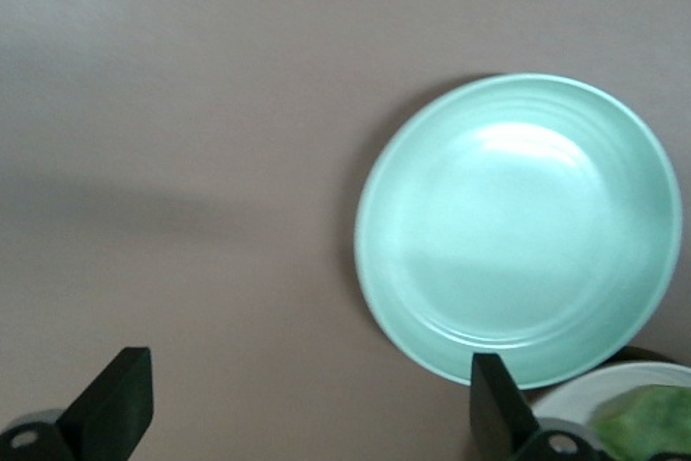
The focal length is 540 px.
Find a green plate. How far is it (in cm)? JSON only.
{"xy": [517, 231], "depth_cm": 34.6}
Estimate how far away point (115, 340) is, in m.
0.35
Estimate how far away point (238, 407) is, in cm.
36.5
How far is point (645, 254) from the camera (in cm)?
34.1
